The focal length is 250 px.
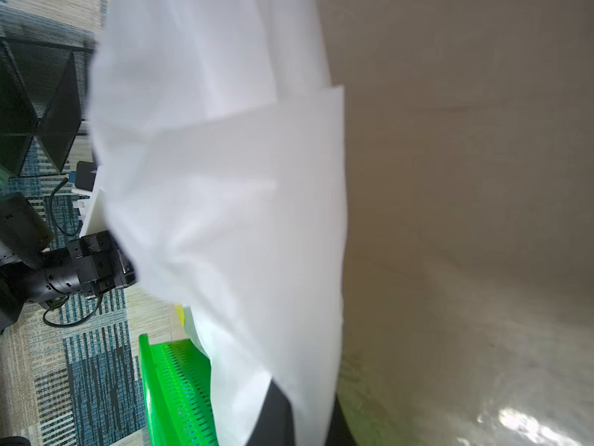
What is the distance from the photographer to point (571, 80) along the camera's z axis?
0.243 feet

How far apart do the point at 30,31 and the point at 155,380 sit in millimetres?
478

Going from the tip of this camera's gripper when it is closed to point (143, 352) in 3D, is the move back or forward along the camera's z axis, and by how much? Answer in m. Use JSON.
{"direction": "forward", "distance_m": 0.213}

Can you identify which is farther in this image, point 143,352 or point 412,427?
point 143,352

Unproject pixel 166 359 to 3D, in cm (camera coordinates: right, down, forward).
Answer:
(-15.4, 15.0, 29.8)

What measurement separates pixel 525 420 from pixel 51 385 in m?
0.986

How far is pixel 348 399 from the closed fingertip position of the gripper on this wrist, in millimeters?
104

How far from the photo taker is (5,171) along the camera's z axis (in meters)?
0.489

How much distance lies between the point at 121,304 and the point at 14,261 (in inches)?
21.50

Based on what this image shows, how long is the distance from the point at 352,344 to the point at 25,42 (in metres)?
0.554

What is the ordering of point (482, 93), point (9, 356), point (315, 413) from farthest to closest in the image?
1. point (9, 356)
2. point (482, 93)
3. point (315, 413)

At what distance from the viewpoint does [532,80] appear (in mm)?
81

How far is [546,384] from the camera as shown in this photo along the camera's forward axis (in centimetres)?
8.8

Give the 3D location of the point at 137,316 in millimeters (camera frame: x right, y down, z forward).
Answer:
(-492, 269, 782)

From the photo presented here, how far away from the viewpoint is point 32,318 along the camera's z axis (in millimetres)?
646

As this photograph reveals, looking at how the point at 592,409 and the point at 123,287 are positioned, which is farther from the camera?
the point at 123,287

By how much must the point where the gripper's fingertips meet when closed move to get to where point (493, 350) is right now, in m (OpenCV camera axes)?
(0.077, -0.002, 0.004)

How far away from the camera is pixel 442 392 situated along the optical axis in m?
0.118

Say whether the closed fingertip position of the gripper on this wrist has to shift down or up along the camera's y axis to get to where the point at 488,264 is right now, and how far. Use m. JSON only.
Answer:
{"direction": "up", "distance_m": 0.035}

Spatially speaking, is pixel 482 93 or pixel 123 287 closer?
pixel 482 93

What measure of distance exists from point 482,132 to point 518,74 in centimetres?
1.9

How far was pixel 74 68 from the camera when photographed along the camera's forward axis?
0.416 m

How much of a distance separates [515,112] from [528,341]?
0.077 m

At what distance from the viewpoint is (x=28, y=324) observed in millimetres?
642

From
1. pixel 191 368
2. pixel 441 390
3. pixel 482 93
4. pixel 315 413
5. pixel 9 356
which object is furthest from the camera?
pixel 9 356

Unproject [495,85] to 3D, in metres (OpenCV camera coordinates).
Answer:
(0.071, -0.046, 0.088)

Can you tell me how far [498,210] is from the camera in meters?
0.092
